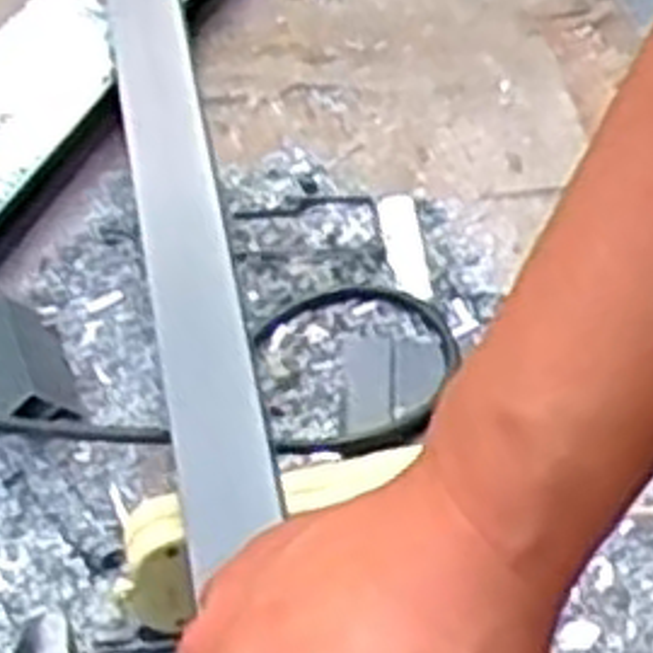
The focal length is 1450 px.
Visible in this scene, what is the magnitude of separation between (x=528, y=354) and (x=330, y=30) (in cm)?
56.7

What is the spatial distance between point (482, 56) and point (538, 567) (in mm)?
565

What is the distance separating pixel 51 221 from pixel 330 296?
0.153 metres

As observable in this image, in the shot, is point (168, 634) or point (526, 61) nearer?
point (168, 634)

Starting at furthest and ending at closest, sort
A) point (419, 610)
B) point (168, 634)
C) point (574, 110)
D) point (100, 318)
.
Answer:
point (574, 110) > point (100, 318) > point (168, 634) > point (419, 610)

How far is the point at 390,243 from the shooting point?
754 mm

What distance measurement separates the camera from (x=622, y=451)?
370mm

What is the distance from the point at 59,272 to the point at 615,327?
0.440 m

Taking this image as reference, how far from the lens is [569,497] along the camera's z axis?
0.372m

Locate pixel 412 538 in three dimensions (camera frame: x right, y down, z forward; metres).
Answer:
(0.023, 0.057, 0.385)

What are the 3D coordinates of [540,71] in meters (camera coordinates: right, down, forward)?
(0.130, -0.154, 0.881)

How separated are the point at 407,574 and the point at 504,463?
0.039 metres

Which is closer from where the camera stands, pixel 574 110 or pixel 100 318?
pixel 100 318

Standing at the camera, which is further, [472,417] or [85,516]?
[85,516]

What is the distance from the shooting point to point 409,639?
375 millimetres

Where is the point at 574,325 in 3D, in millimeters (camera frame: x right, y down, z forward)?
(63, 0, 367)

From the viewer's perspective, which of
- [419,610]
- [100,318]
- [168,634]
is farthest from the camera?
[100,318]

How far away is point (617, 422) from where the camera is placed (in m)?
0.366

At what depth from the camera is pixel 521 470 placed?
37.2 centimetres

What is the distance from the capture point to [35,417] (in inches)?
26.21

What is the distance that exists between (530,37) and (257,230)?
247 millimetres

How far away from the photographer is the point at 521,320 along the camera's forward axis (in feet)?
1.245

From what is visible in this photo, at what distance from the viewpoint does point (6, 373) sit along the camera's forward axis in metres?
0.686
